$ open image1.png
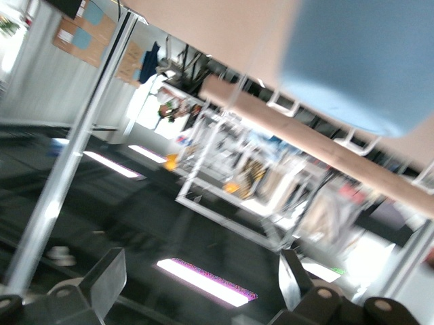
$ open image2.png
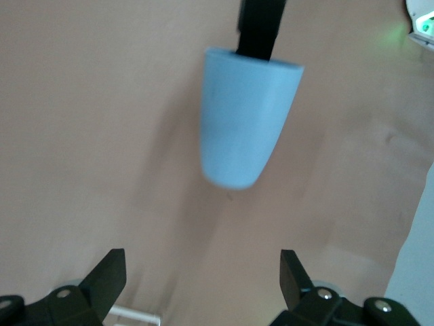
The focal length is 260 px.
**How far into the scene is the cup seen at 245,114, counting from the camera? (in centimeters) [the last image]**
19.3cm

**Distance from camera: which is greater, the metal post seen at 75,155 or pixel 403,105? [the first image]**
the metal post seen at 75,155

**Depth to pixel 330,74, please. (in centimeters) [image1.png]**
15.6cm

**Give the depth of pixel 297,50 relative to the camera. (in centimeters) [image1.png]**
16.6cm

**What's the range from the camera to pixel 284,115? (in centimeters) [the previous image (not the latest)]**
15.4cm

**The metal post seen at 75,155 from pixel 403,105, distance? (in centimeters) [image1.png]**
82.6cm

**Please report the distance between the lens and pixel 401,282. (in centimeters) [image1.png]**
77.0cm

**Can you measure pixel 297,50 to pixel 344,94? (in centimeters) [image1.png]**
4.1cm

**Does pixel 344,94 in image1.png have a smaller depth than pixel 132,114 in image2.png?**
yes

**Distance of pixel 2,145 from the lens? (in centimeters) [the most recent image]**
47.8cm

